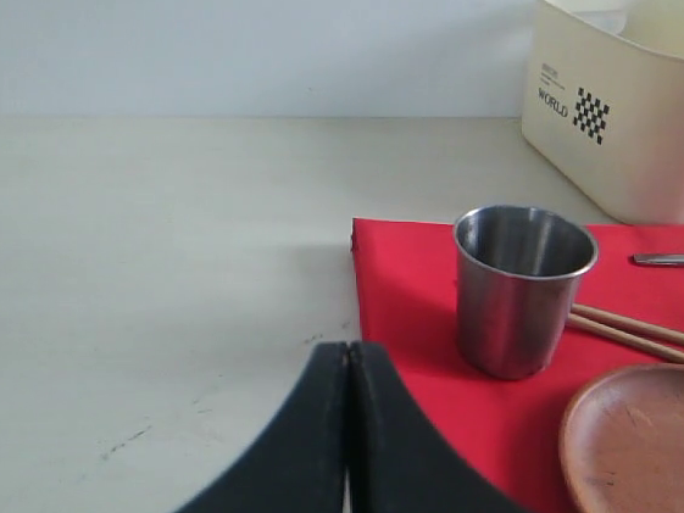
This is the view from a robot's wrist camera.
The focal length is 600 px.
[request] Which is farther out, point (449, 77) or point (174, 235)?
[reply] point (449, 77)
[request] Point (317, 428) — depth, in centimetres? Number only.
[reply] 8.5
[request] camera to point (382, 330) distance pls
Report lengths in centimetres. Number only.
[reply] 38.7
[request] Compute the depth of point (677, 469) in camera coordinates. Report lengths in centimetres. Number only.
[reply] 30.4
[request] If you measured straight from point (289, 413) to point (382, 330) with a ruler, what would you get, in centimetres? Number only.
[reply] 30.2
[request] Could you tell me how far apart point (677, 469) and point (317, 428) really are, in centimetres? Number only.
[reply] 28.9
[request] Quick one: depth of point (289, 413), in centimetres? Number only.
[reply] 8.9
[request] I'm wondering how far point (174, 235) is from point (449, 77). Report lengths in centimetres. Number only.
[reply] 36.3
